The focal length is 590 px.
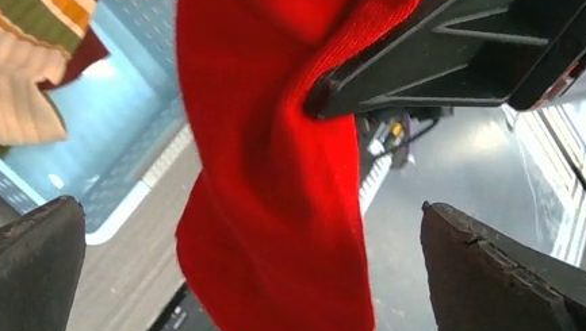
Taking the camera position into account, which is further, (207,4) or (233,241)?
(233,241)

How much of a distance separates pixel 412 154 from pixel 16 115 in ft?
1.744

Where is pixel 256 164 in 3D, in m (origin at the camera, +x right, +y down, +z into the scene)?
(-0.009, 0.000, 0.145)

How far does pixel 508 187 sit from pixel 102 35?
69.4 centimetres

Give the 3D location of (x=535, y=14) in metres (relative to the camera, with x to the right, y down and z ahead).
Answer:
(0.070, -0.044, 0.170)

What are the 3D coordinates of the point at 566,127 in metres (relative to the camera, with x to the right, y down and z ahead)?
(0.518, -0.073, 1.135)

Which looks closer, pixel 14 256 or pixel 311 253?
pixel 14 256

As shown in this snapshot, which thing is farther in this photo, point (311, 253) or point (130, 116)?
point (130, 116)

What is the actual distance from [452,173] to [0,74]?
64.4cm

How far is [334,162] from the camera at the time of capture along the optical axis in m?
0.143

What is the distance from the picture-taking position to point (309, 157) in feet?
0.457

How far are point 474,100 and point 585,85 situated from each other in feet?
2.861

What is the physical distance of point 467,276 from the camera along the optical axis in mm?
117

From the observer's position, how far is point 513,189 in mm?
967

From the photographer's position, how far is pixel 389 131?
77.4 centimetres

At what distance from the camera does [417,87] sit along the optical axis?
0.539 ft

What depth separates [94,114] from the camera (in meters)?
0.501

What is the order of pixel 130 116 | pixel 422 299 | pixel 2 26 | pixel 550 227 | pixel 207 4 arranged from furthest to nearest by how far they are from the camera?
pixel 550 227 → pixel 422 299 → pixel 130 116 → pixel 2 26 → pixel 207 4

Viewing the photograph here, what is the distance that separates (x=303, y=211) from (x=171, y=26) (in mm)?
406

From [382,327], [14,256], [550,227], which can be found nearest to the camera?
[14,256]

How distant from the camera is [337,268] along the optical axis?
142 mm

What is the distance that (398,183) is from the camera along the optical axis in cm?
77.2

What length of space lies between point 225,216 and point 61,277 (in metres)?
0.041
